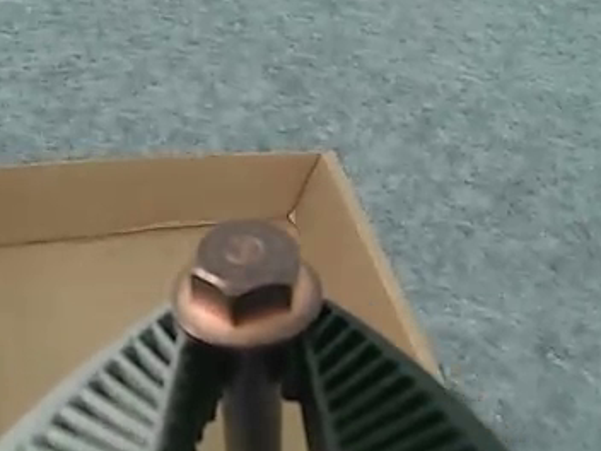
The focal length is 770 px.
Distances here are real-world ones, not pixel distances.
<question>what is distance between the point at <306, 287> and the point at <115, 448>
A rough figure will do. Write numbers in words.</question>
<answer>three centimetres</answer>
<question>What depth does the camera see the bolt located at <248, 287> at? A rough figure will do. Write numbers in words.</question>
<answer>ten centimetres</answer>
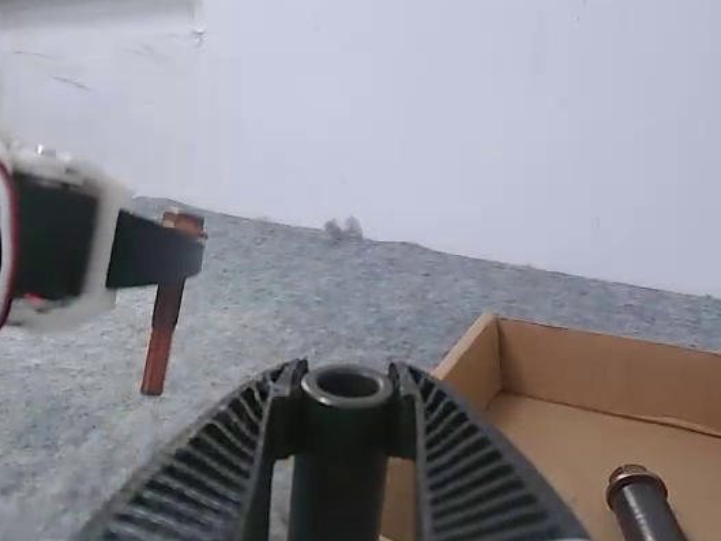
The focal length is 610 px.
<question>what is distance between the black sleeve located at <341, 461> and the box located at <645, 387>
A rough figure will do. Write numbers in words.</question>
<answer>nineteen centimetres</answer>
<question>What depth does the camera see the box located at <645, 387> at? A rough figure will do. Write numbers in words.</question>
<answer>twenty-six centimetres</answer>
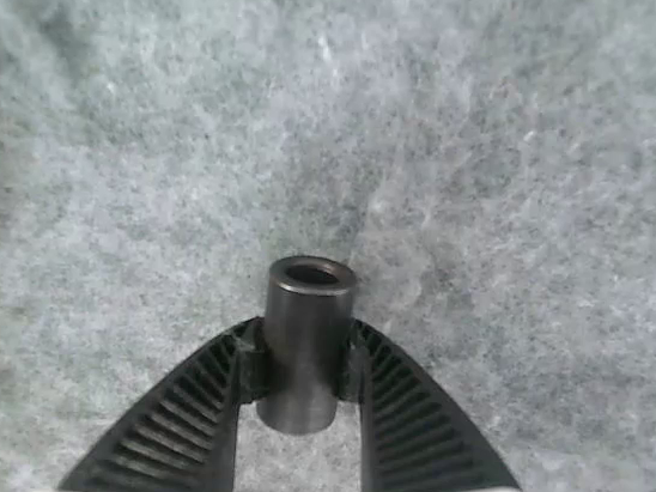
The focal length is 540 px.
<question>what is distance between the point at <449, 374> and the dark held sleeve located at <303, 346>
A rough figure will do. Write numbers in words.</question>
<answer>four centimetres</answer>
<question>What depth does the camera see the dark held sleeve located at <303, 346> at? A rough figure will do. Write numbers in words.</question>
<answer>eleven centimetres</answer>
